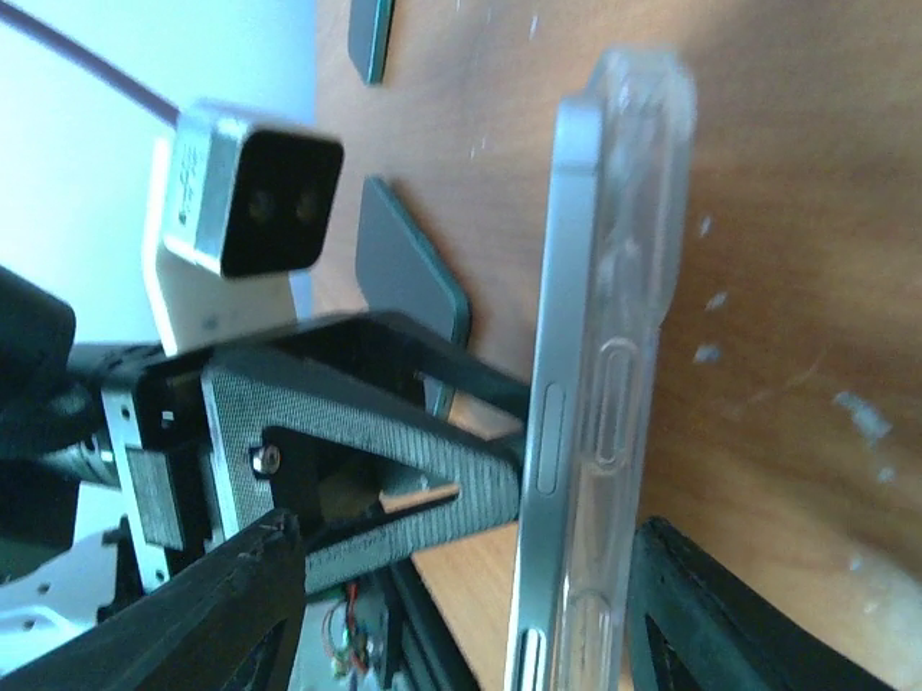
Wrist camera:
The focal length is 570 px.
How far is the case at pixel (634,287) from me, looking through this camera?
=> around 3.4 inches
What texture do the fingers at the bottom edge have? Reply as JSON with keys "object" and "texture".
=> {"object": "gripper fingers", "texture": "ridged"}
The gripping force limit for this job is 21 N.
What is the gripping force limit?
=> The gripping force limit is 21 N.
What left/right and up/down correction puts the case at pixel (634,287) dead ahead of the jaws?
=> right: 1.0 inches, then up: 1.6 inches
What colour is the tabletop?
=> Brown
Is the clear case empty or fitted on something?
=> Fitted on a device
